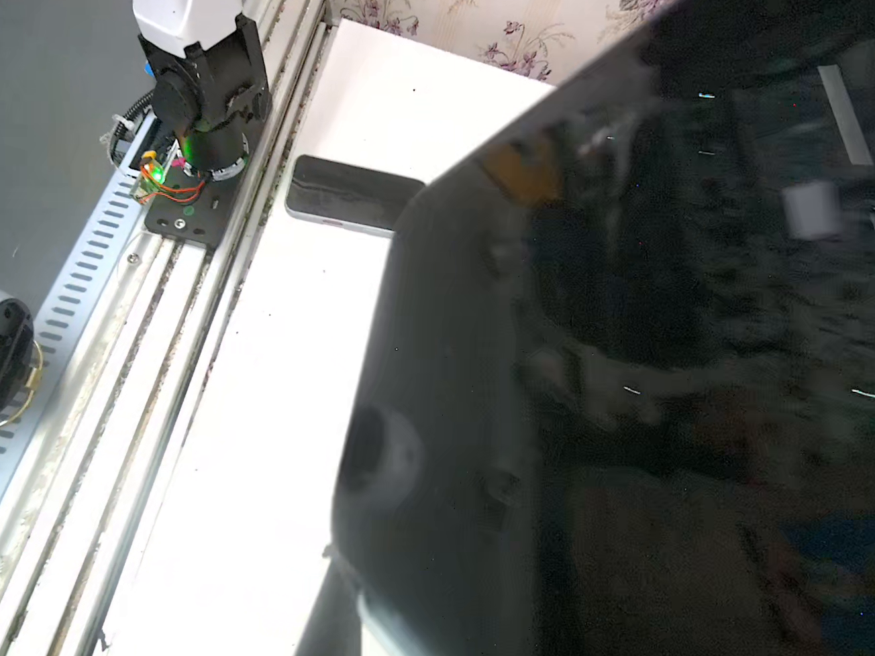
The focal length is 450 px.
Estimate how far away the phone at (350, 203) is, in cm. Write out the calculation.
Real size ≈ 6.9 cm
Opposite edges: (346, 227), (359, 167)
Apparent size = √((359 - 346)² + (227 - 167)²) = 61 px
Depth = focal length · real size / apparent size = 450 · 6.9 / 61 = 50.9 cm
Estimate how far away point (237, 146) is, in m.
0.447
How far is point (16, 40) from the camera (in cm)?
49.5
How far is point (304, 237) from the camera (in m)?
0.463
